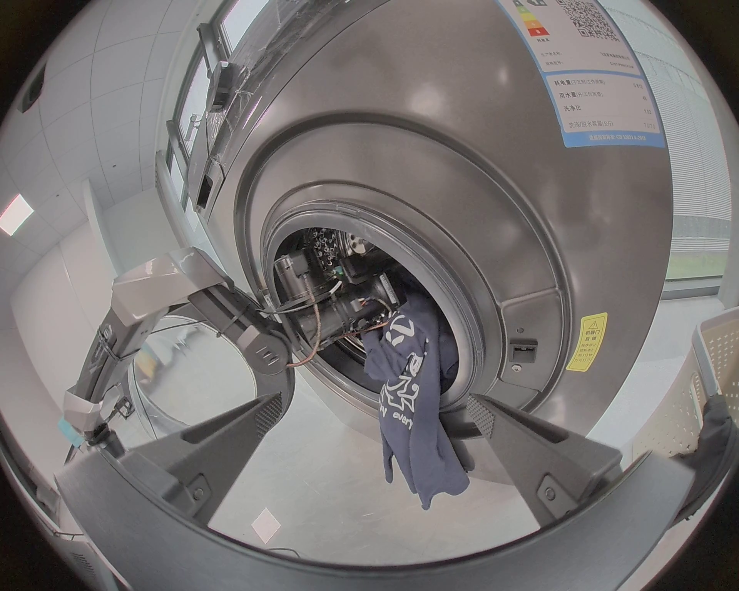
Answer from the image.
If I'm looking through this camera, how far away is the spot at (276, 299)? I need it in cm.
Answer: 32 cm, roughly.
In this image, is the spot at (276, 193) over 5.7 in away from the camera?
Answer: Yes
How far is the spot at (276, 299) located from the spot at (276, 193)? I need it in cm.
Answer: Just about 19 cm.
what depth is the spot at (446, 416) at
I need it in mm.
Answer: Somewhere near 247 mm.
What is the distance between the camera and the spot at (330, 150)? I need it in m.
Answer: Estimated at 0.13 m.
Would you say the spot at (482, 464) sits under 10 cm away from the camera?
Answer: No
